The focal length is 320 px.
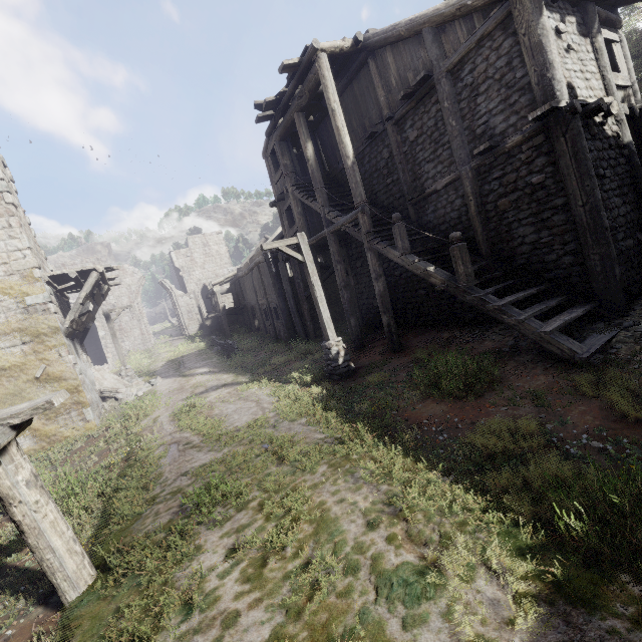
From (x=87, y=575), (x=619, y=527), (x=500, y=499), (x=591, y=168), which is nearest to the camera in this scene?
(x=619, y=527)

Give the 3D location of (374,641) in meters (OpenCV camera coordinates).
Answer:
(0.45, 2.66, 2.66)

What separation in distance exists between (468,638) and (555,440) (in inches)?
117

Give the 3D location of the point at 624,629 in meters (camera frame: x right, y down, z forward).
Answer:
(2.13, 2.17, 2.26)

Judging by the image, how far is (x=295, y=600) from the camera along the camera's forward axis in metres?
3.24

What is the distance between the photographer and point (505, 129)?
328 inches

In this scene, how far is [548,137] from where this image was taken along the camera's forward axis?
7.56 m

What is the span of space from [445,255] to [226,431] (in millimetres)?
8190

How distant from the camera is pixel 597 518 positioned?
3.19m

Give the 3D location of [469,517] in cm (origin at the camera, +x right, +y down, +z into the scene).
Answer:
(161, 212, 348)

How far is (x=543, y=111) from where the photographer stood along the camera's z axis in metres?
6.95

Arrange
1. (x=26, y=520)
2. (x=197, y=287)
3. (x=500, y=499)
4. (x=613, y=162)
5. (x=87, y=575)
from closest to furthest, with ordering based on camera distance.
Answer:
(x=500, y=499) → (x=26, y=520) → (x=87, y=575) → (x=613, y=162) → (x=197, y=287)

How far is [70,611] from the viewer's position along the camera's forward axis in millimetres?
4102

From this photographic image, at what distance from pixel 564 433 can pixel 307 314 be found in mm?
13645

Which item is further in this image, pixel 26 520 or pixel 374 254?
pixel 374 254

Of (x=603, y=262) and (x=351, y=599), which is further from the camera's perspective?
(x=603, y=262)

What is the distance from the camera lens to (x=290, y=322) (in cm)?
1941

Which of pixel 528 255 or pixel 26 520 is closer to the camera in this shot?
pixel 26 520

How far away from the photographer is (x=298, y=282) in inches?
680

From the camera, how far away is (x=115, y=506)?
627 centimetres

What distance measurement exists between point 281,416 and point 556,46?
10954 mm

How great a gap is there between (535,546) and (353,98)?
48.3ft

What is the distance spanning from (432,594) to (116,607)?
373 centimetres
